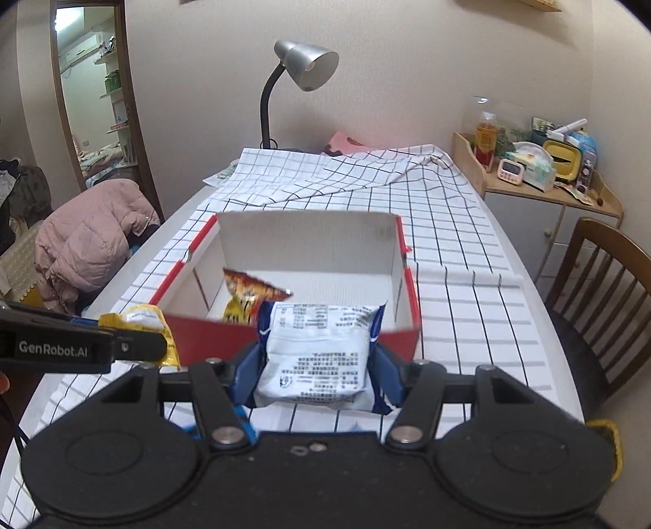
1. Estimate the distance between the camera and the point at <196, 325>. Measure in inches.
11.0
2. Range to the point at <389, 308>, in inches?
16.5
3. As seen in the photo, which lies farther from the camera: the point at <202, 372> or the point at <129, 108>?
point at <129, 108>
4. At what distance from the camera does the point at <216, 54> appear, in inches?
32.6
5. Give me the depth of the point at <182, 49>. Measure in inches.
32.0
6. What is the distance between the camera and the point at <461, 343>, in inches?
14.2
